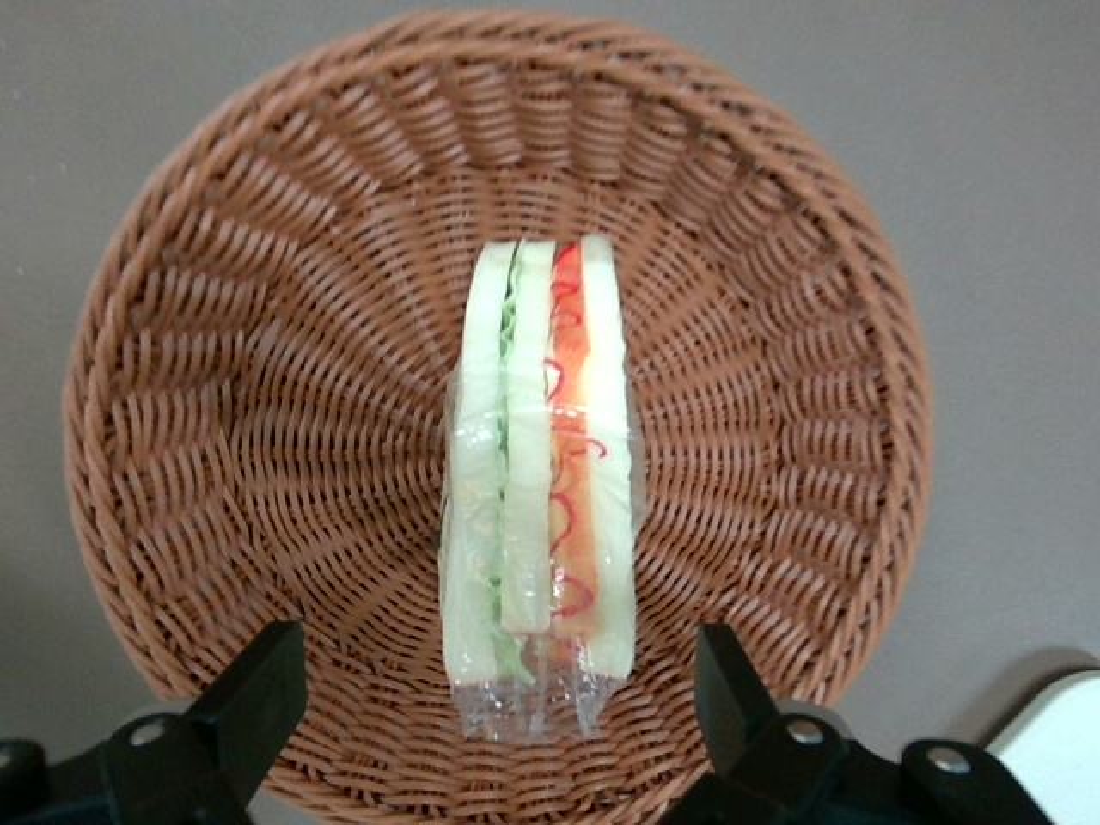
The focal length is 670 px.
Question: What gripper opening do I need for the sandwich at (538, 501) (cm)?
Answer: Maybe 5.2 centimetres.

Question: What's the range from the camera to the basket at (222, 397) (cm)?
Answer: 25.7 centimetres, roughly.

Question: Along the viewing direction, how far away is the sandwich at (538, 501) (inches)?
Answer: 6.9 inches or so.

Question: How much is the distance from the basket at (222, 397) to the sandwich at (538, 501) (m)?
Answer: 0.152 metres

